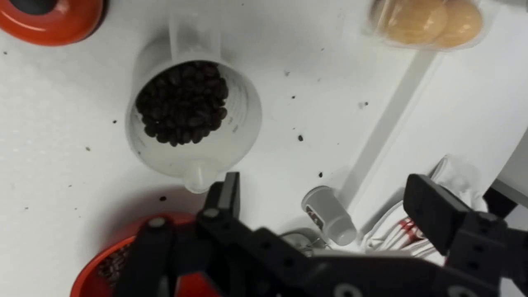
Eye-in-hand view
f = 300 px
the grey shaker breadth: 3.9 centimetres
the grey shaker camera depth: 36.1 centimetres
point-to-point distance the red bowl at [84, 270]–the jug at [243, 111]: 18.3 centimetres
